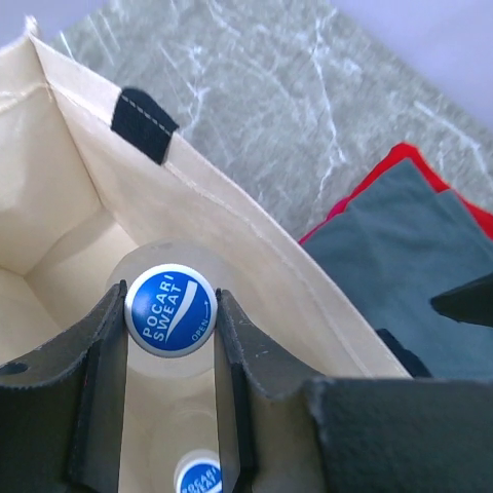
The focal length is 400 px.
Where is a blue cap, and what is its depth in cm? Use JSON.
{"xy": [169, 300], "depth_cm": 12.3}
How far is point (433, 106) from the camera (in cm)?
53.6
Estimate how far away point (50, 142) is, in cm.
28.1
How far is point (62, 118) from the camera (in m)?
0.27
